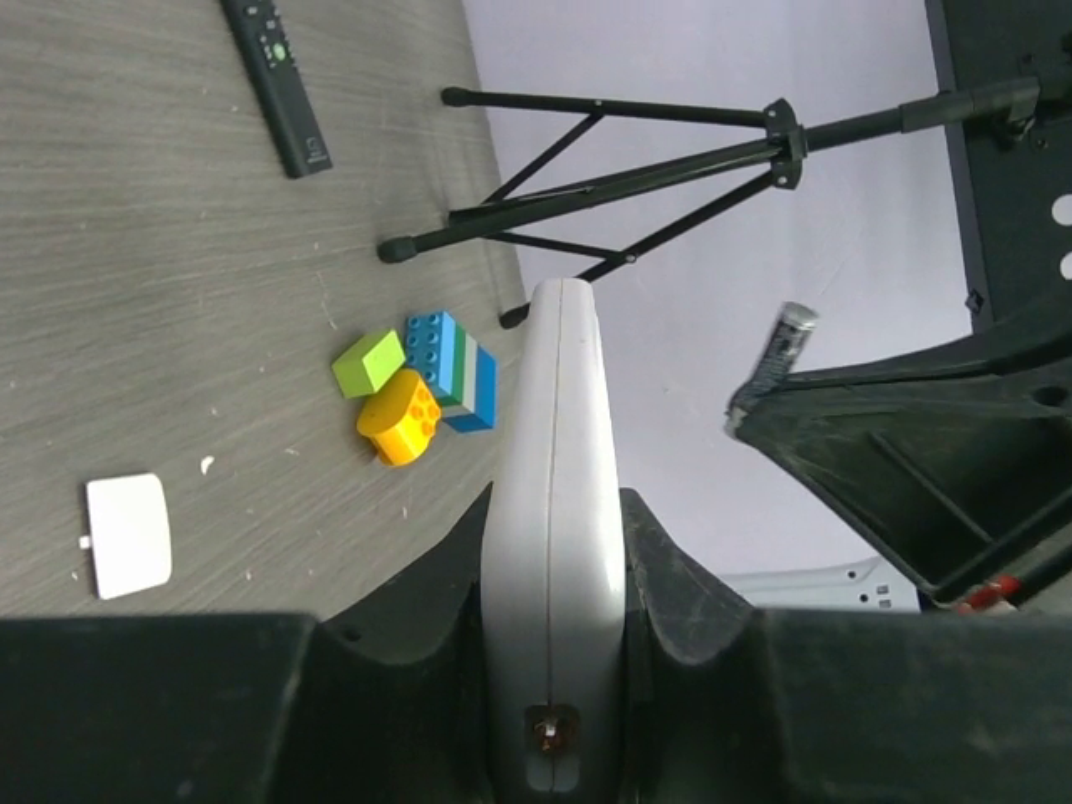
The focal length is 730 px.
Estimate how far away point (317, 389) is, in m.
0.449
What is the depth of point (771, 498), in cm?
86.8
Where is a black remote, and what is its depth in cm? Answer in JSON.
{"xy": [275, 51], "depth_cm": 43.0}
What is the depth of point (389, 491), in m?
0.509
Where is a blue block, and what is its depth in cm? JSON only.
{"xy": [478, 419], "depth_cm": 59.9}
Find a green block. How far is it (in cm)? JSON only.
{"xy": [364, 367], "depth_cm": 46.0}
